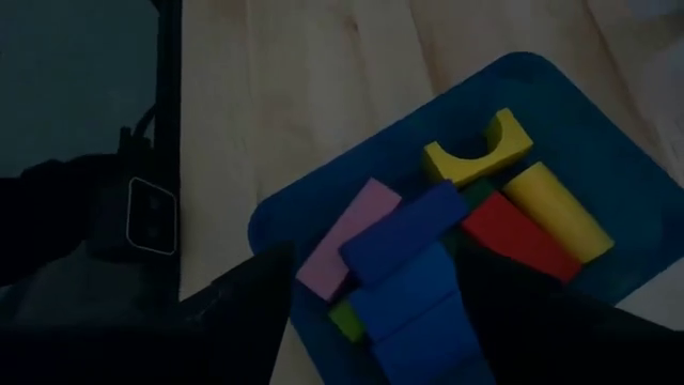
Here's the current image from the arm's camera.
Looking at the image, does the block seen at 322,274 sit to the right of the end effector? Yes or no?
no
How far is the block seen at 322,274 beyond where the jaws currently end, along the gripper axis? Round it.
6 cm
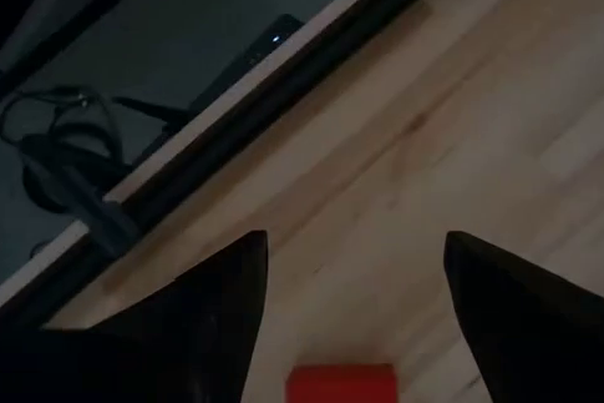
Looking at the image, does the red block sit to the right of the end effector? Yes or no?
no
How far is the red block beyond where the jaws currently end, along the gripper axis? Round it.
7 cm
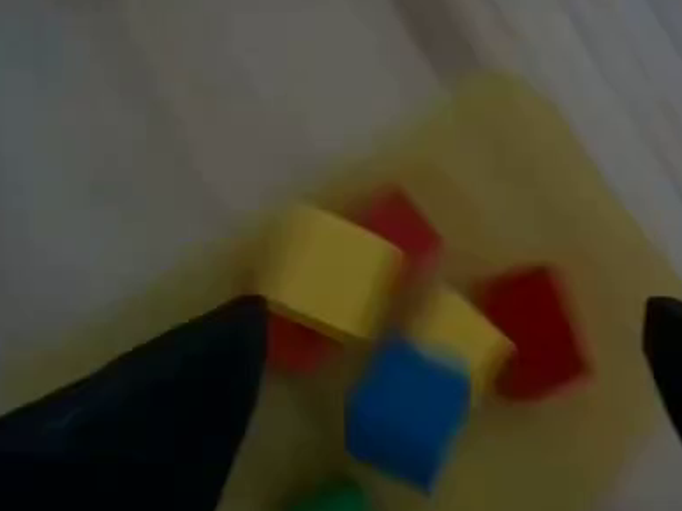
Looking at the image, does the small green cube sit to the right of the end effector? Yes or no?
no
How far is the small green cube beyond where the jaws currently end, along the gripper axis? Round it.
4 cm
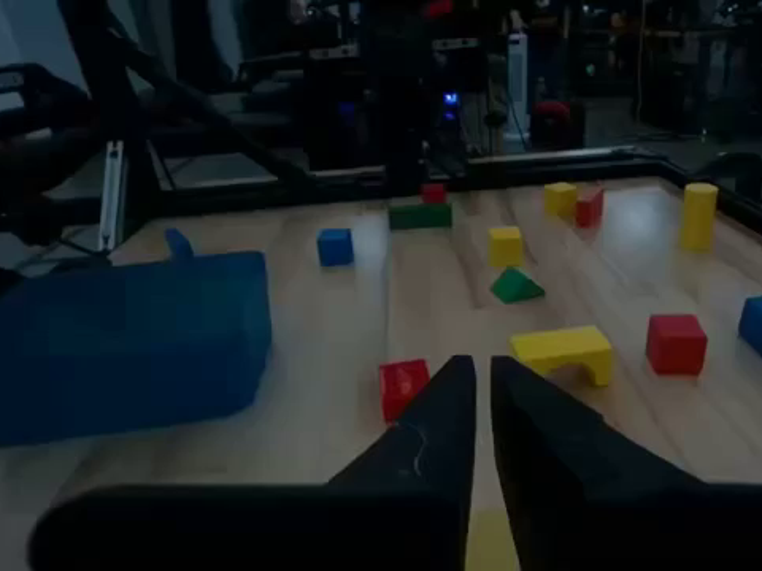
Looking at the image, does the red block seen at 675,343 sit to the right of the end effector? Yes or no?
yes
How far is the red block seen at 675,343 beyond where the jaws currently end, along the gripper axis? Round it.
20 cm
